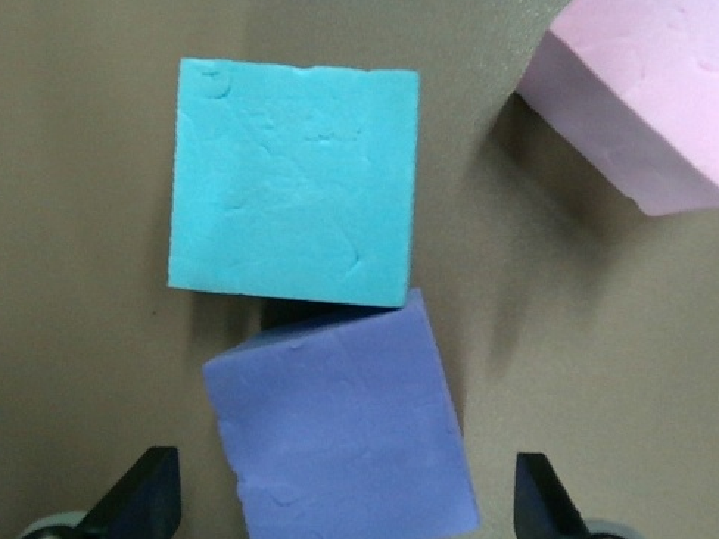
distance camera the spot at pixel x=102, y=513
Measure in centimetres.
11.9 cm
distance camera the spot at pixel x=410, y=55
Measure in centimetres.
19.7 cm
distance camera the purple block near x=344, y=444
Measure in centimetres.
14.7 cm
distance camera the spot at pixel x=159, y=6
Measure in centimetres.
20.6 cm
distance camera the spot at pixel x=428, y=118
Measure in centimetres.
19.8 cm
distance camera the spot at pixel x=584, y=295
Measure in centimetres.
19.5 cm
